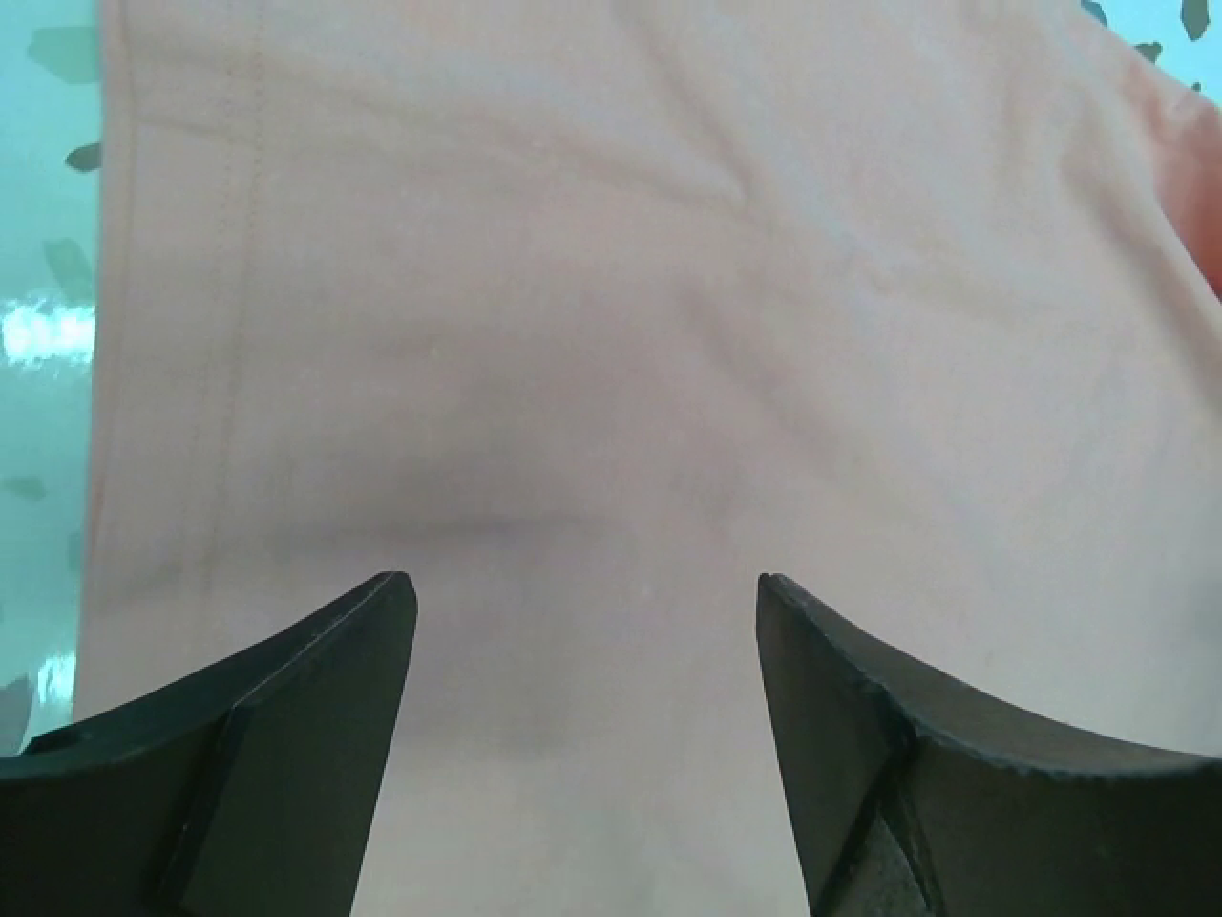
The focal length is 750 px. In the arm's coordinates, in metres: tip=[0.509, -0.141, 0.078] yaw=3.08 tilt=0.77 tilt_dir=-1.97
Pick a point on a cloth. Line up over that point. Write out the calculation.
Cloth: pixel (592, 314)
Where the gripper would land: (520, 525)
Gap right in the picture ≈ 0.020 m
Gap up in the picture ≈ 0.058 m
Picture right, in the arm's axes = (cos(yaw), sin(yaw)) = (cos(3.08), sin(3.08)) = (-0.998, 0.062)
Picture up, in the arm's axes = (-sin(yaw), cos(yaw)) = (-0.062, -0.998)
Move = gap right * picture right + gap up * picture up = 0.020 * (-0.998, 0.062) + 0.058 * (-0.062, -0.998) = (-0.024, -0.057) m
New position = tip + move = (0.509, -0.141) + (-0.024, -0.057) = (0.485, -0.198) m
Length of the move = sqrt((-0.024)^2 + (-0.057)^2) = 0.062 m
Lined up before the move (within 0.02 m)? 0.062 >= 0.02, so no
